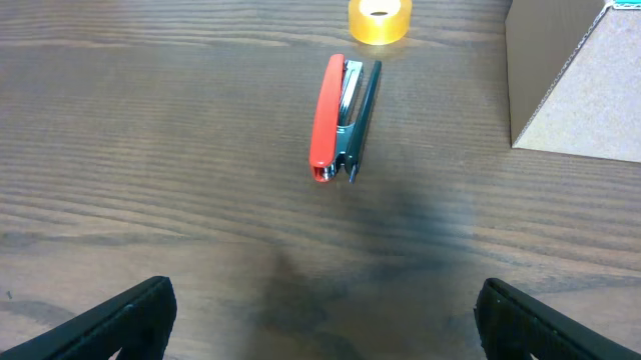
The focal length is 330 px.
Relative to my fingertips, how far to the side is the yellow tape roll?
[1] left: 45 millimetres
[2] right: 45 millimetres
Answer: [2] right: 45 millimetres
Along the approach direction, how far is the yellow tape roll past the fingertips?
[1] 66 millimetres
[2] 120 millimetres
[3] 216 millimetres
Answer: [3] 216 millimetres
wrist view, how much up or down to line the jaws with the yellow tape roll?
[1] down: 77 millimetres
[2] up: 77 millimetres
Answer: [2] up: 77 millimetres
